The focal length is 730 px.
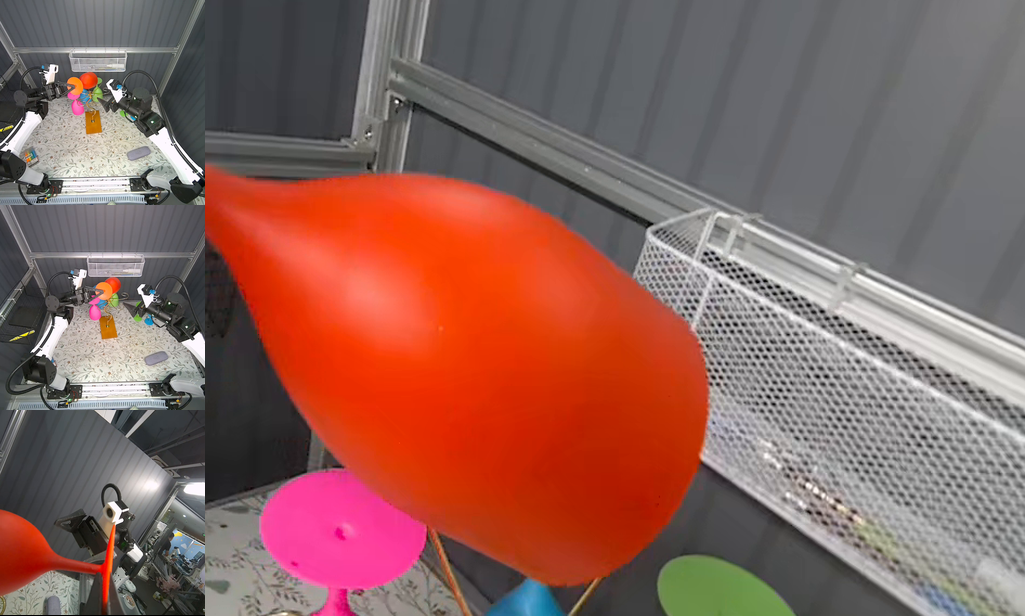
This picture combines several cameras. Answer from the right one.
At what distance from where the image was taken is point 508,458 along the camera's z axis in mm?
139

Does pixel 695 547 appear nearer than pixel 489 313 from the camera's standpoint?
No

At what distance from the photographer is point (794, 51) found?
0.56 metres

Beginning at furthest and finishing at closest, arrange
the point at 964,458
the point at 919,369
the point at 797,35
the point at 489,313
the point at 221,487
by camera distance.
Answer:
the point at 221,487 → the point at 797,35 → the point at 919,369 → the point at 964,458 → the point at 489,313

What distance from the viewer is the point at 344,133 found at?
0.80 meters

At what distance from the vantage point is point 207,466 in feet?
2.64

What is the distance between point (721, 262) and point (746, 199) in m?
0.06

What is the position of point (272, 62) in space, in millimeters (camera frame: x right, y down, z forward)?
(-338, -222, 707)

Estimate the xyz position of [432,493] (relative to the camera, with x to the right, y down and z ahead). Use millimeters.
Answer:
(-38, 36, 141)

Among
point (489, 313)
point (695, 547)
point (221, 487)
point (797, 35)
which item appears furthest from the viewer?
point (221, 487)

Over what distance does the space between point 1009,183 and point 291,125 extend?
0.63m

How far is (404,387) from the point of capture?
0.435ft

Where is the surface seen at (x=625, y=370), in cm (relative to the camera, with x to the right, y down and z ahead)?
(0.1, 1.3, 15.2)

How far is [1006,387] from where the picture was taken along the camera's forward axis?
46.9cm

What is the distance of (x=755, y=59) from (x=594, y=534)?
0.48m

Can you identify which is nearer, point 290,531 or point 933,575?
point 290,531

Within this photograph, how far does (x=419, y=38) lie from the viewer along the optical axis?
78.9 centimetres

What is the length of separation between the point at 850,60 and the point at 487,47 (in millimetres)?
354

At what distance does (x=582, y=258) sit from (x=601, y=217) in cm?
51.4

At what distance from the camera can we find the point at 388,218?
14.1cm

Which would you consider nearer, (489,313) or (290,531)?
(489,313)

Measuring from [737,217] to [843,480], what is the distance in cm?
19.8

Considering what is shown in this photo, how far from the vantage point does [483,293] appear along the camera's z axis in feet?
0.45
